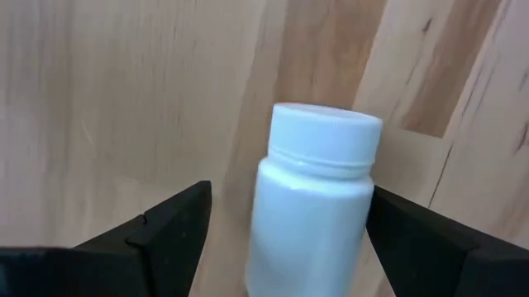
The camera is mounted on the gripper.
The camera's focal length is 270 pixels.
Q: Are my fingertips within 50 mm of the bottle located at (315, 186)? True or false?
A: True
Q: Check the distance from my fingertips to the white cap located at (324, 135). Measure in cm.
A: Approx. 3.8 cm
